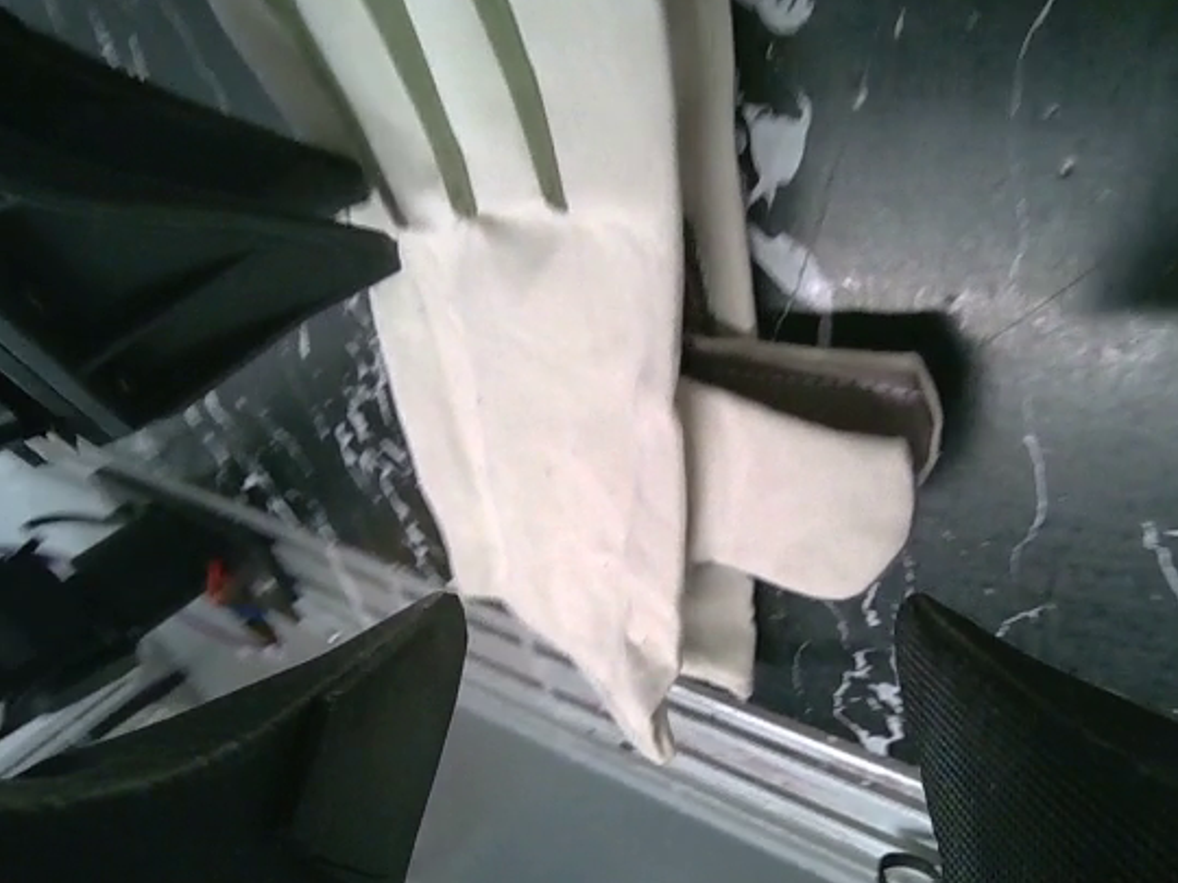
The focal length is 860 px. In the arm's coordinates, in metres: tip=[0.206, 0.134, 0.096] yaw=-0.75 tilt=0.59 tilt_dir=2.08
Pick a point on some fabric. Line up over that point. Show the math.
Fabric: at (515, 116)
Spot straight below the gripper: (827, 444)
Offset right in the picture ≈ -0.082 m
Offset up in the picture ≈ 0.055 m
Picture right, in the arm's axes = (cos(yaw), sin(yaw)) = (cos(-0.75), sin(-0.75)) = (0.732, -0.682)
Picture up, in the arm's axes = (-sin(yaw), cos(yaw)) = (0.682, 0.732)
Move = offset right × picture right + offset up × picture up = -0.082 × (0.732, -0.682) + 0.055 × (0.682, 0.732) = (-0.023, 0.096) m
Target = tip + move = (0.206, 0.134) + (-0.023, 0.096) = (0.183, 0.230) m
Distance to move = √((-0.023)² + 0.096²) = 0.099 m
Already lined up (within 0.02 m)? 0.099 ≥ 0.02, so no
